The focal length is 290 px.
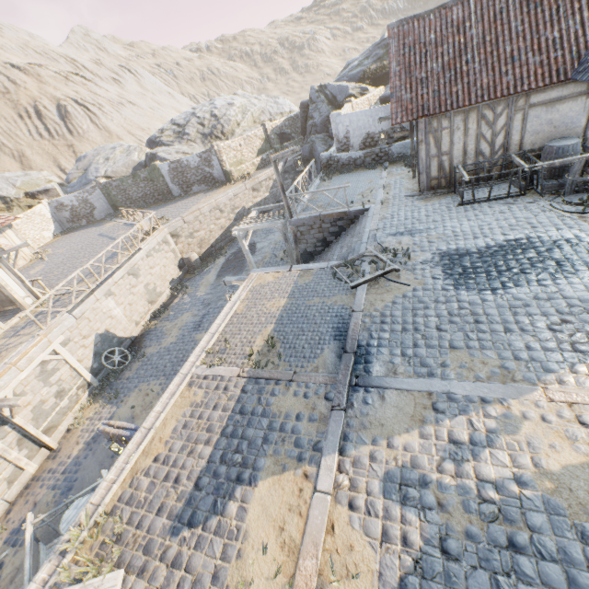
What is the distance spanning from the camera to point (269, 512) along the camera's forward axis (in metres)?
4.64

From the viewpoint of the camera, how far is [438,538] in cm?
385

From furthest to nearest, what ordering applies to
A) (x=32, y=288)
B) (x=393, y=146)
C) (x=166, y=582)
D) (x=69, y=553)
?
1. (x=393, y=146)
2. (x=32, y=288)
3. (x=69, y=553)
4. (x=166, y=582)

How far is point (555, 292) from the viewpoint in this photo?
21.4 feet

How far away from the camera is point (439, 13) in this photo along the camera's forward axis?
36.5 ft

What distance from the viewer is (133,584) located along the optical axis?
438 centimetres

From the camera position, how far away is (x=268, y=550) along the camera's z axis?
425 centimetres

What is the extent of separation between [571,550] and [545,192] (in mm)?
10199

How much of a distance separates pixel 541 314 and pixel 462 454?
367 centimetres

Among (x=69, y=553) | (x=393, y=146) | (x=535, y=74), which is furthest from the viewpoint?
(x=393, y=146)

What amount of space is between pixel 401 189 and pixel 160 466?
13.8 m

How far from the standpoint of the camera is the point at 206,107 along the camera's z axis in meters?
34.7

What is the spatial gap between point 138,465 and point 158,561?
1.92 m

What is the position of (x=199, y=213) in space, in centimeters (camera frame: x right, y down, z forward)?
(-694, -594, 2147)

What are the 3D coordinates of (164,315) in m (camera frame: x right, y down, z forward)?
(-7.65, 1.22, 17.30)

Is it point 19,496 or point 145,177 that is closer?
point 19,496

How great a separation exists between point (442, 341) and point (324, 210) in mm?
9183

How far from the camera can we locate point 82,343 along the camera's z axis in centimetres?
1330

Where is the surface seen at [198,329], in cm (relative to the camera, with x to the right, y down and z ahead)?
(-495, 178, 1517)

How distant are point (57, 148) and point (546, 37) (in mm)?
59056

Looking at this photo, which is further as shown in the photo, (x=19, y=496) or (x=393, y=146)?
(x=393, y=146)

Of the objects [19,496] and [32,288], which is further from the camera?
[32,288]

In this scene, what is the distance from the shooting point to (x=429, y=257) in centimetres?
887
